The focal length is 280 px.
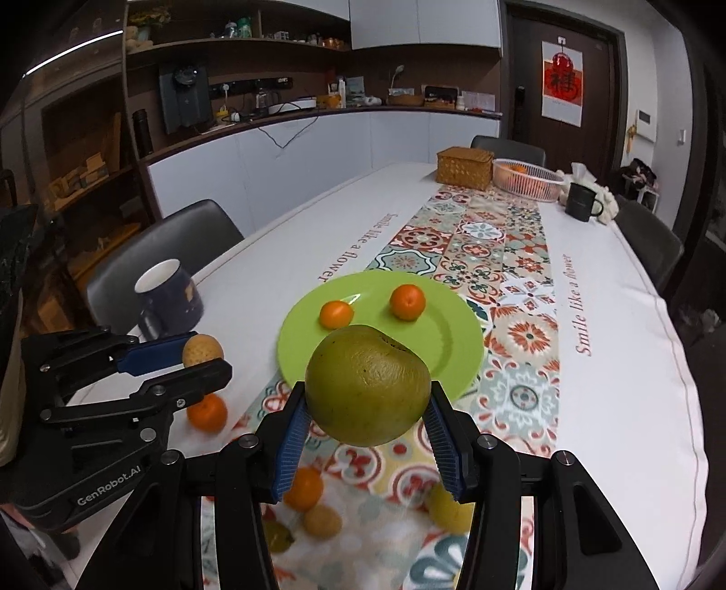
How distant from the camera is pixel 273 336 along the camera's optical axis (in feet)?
1.063

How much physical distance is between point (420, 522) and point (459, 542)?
0.036 metres

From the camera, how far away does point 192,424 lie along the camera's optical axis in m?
0.211

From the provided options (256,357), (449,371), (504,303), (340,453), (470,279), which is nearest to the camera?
(340,453)

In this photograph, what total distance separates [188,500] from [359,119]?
77.06 inches

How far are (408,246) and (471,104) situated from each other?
1793mm

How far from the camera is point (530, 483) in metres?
0.060

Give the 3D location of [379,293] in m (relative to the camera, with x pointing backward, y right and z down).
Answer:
(-0.354, 0.015, -0.024)

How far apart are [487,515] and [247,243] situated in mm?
580

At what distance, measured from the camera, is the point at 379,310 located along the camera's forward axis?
0.338 m

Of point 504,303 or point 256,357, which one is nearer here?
point 256,357

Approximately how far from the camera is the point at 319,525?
15.0 centimetres

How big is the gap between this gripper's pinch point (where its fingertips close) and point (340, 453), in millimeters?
121

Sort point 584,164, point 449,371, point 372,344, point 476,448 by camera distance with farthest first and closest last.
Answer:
point 584,164, point 449,371, point 372,344, point 476,448

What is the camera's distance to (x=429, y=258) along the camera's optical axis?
43.8 cm

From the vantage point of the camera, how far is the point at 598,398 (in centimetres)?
22.1

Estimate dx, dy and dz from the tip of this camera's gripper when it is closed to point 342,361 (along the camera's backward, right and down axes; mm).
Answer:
(34, -10, -20)

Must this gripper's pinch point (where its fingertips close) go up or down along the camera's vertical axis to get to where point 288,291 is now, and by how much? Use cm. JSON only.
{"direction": "up", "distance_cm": 6.6}

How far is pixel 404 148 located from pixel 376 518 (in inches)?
78.80

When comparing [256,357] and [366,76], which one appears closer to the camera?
[256,357]

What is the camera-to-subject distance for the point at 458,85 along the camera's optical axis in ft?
4.665

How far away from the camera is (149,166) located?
605mm

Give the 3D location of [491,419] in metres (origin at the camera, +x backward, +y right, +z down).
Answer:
(-0.227, 0.114, 0.098)

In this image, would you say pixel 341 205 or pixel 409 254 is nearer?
pixel 409 254

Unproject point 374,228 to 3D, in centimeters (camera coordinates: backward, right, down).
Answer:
(-53.2, 1.4, -16.5)

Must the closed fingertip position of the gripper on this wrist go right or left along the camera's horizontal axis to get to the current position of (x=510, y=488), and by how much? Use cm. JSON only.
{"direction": "right", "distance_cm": 3.5}

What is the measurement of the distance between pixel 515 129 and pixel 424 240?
196.3 centimetres
